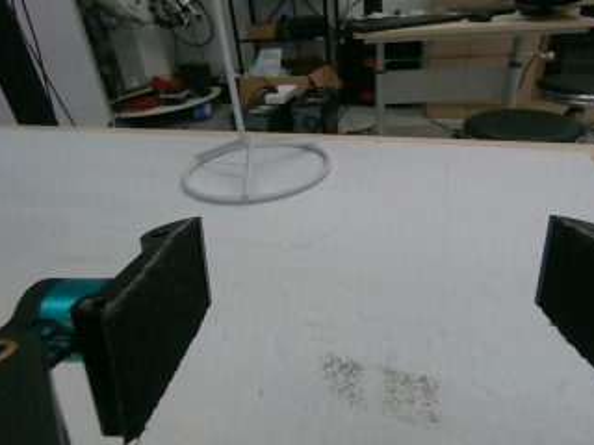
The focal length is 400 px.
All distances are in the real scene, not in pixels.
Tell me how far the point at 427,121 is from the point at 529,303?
2472mm

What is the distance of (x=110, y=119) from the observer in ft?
8.94

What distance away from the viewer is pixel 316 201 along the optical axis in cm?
31.6

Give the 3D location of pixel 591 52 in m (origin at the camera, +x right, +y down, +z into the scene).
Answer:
(1.630, -0.942, 2.091)

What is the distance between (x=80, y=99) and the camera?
2506 millimetres

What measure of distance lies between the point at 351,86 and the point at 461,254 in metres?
2.73

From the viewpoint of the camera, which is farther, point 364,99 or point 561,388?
point 364,99

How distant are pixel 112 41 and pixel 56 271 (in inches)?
126.34

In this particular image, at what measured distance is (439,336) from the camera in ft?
0.62

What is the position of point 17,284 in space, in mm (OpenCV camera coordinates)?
(-171, 38, 261)

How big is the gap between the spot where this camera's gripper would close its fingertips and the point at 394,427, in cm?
8.4

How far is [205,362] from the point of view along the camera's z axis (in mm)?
190

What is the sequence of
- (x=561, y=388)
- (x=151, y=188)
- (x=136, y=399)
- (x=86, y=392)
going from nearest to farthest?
(x=136, y=399) → (x=561, y=388) → (x=86, y=392) → (x=151, y=188)

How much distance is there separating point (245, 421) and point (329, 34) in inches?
123.36

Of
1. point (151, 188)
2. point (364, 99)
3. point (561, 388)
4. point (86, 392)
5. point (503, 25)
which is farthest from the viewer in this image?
point (364, 99)

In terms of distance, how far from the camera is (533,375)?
0.16 metres

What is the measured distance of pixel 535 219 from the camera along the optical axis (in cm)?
26.3

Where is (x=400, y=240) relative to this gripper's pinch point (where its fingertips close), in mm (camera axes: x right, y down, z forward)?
(50, 3, 149)

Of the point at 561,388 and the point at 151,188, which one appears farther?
the point at 151,188

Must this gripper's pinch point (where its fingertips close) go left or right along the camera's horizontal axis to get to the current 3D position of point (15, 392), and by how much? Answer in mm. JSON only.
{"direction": "left", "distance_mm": 52}

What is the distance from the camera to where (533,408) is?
0.494 ft

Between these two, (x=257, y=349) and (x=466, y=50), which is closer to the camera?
(x=257, y=349)

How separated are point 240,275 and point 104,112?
2797mm

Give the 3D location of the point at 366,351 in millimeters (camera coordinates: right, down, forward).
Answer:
(33, 60, 185)

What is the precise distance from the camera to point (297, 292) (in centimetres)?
22.6

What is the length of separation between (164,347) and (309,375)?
0.11 metres

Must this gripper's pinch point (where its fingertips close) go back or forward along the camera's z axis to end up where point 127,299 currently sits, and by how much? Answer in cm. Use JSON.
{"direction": "back", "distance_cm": 4.2}
